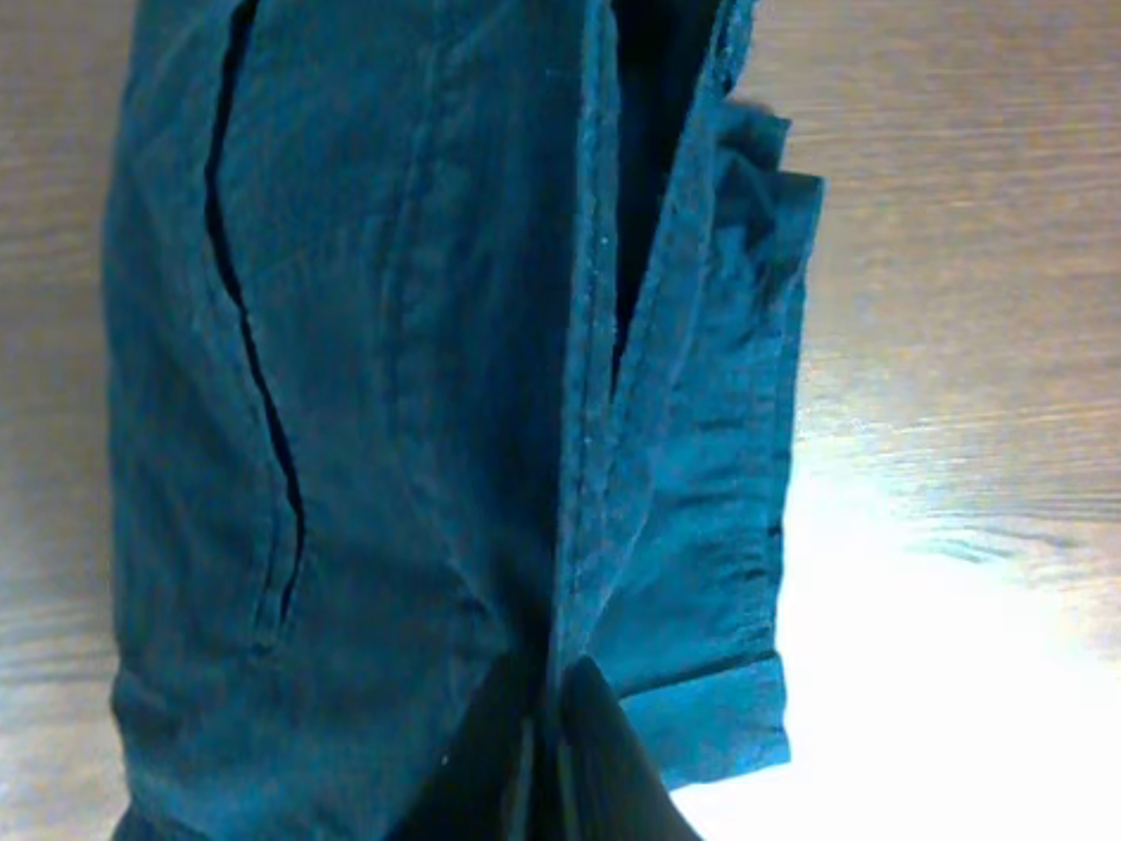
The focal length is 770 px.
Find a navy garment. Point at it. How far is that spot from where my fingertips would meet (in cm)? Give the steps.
Where the fingertips would meet: pixel (537, 693), depth ≈ 9.5 cm
Navy garment: pixel (454, 388), depth ≈ 30.9 cm
Ahead = object depth − fingertip depth = 30.9 − 9.5 = 21.4 cm
Right of the fingertips ≈ -3.4 cm
Down from the fingertips ≈ -4.4 cm
Straight-line distance = √(ahead² + right² + down²) = √(21.4² + (-3.4)² + (-4.4)²) = 22.1 cm
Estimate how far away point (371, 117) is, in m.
0.304
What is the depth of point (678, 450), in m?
0.336
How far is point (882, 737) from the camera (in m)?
0.373
